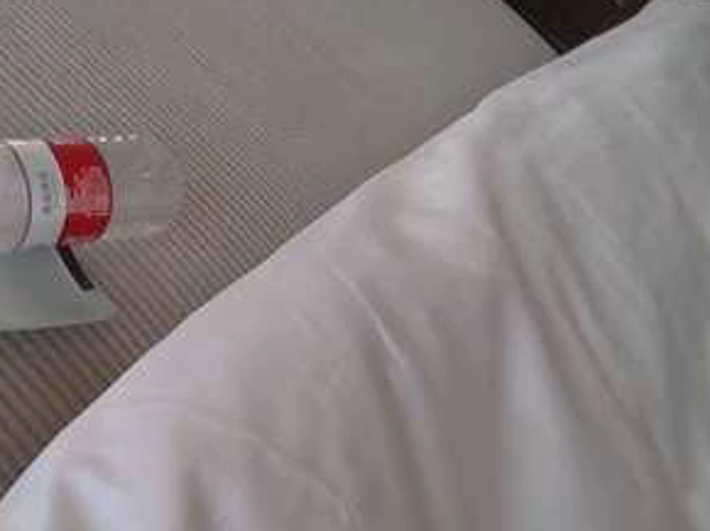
Between point (253, 392) and point (11, 67), the nearer to the camera turns out to be point (253, 392).
The 3D distance between point (82, 507) and point (309, 25) comes to 86.7 cm.
Point (319, 495) is at a depth of 29.8 cm.
The camera is separated from point (194, 387) by 32.3 cm.
In camera coordinates, point (82, 507) has a depth of 26.6 cm.
Along the camera's viewing axis, point (309, 25) is 107.1 cm out.
Measured from the camera, point (581, 170) is 71.7 cm away.
